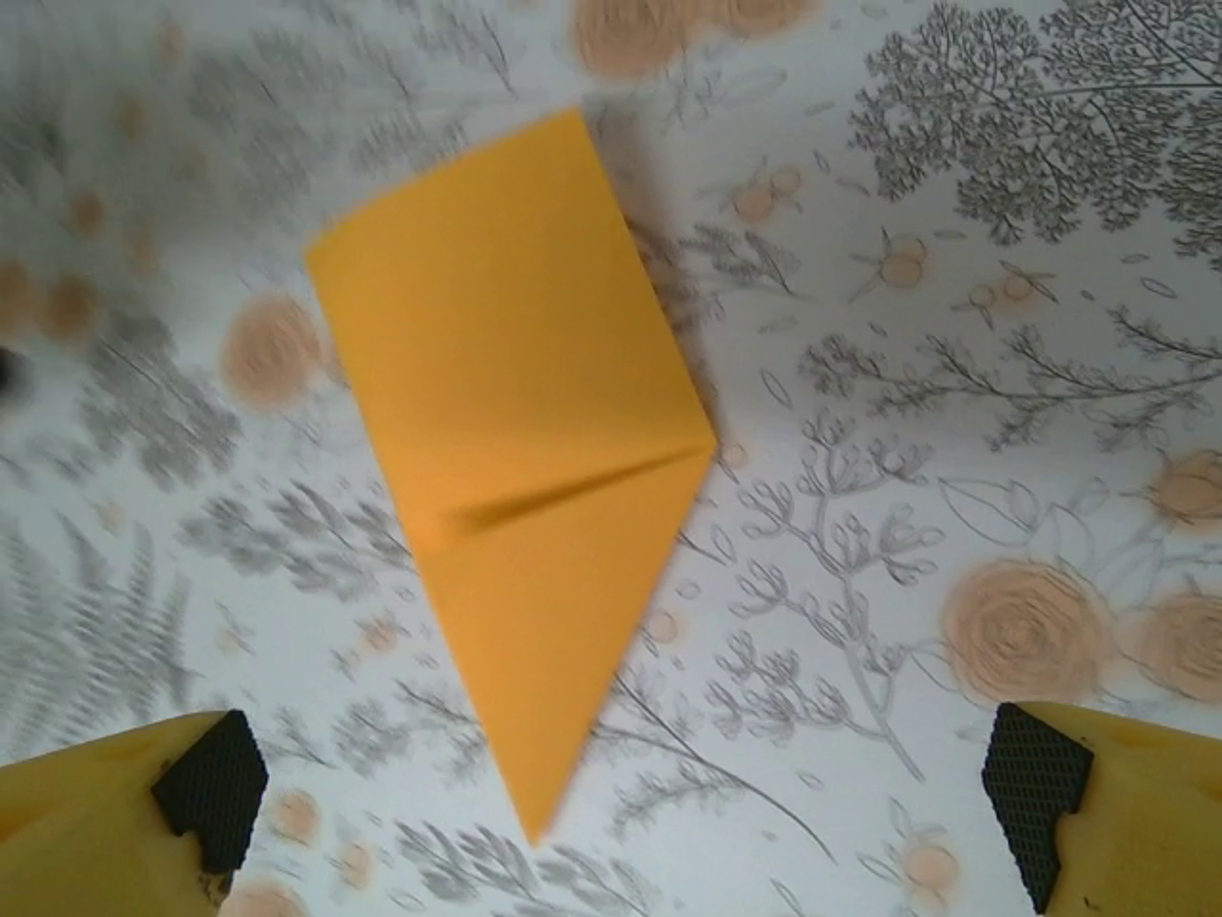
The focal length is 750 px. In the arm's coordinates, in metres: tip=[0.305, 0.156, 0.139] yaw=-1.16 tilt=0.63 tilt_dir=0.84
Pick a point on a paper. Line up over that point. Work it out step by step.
Paper: pixel (518, 518)
Where the gripper would land: (750, 634)
Gap right in the image ≈ -0.061 m
Gap up in the image ≈ 0.034 m
Image right, in the arm's axes = (cos(yaw), sin(yaw)) = (cos(-1.16), sin(-1.16)) = (0.399, -0.917)
Image up, in the arm's axes = (-sin(yaw), cos(yaw)) = (0.917, 0.399)
Move = gap right * image right + gap up * image up = -0.061 * (0.399, -0.917) + 0.034 * (0.917, 0.399) = (0.007, 0.070) m
Goal = tip + move = (0.305, 0.156) + (0.007, 0.070) = (0.312, 0.226) m
Length of the move = sqrt(0.007^2 + 0.070^2) = 0.070 m
Lined up before moving (within 0.02 m)? 0.070 >= 0.02, so no
